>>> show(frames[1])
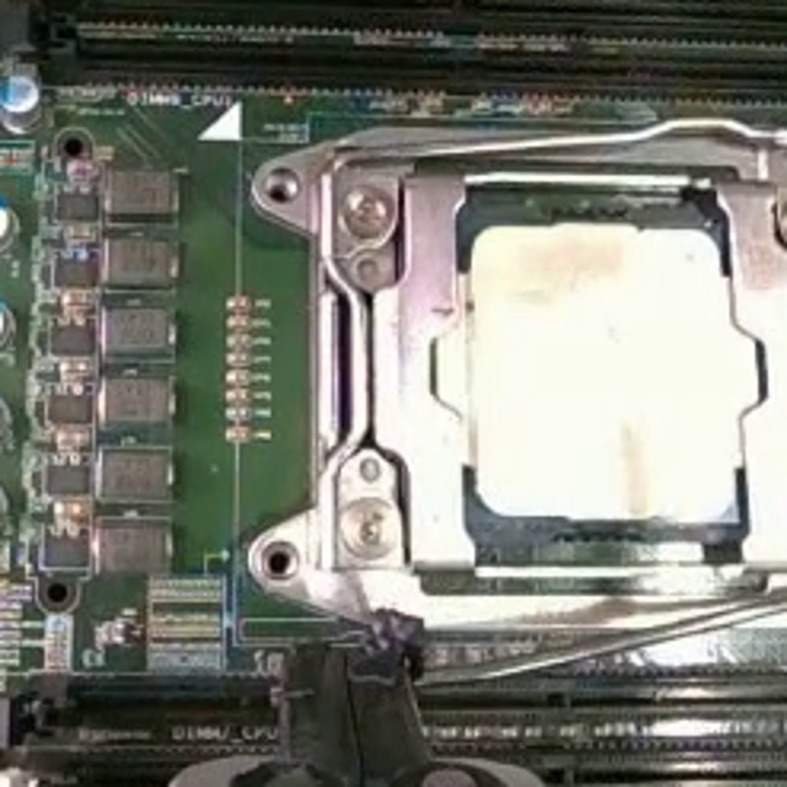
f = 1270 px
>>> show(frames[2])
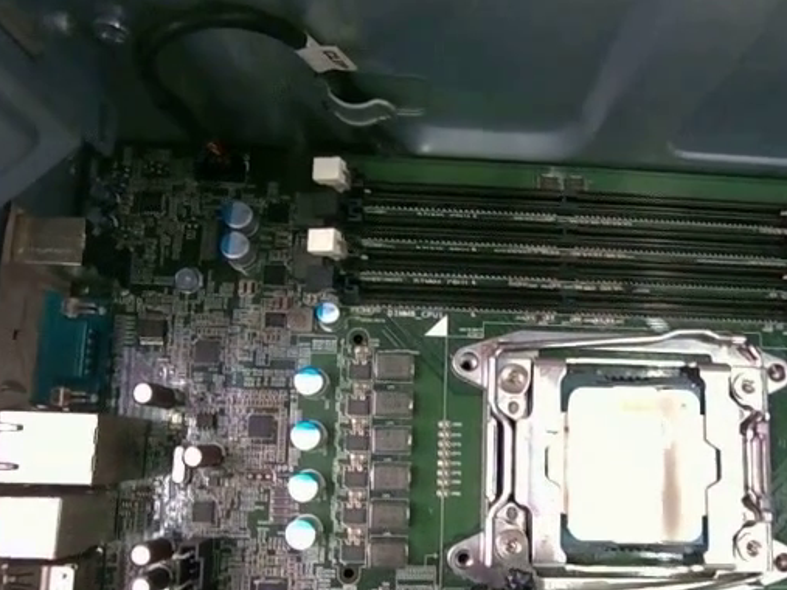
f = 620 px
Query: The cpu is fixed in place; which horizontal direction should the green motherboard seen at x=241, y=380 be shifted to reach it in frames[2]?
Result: right
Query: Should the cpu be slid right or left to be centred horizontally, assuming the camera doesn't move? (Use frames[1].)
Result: left
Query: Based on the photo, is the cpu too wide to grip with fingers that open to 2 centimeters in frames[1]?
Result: yes
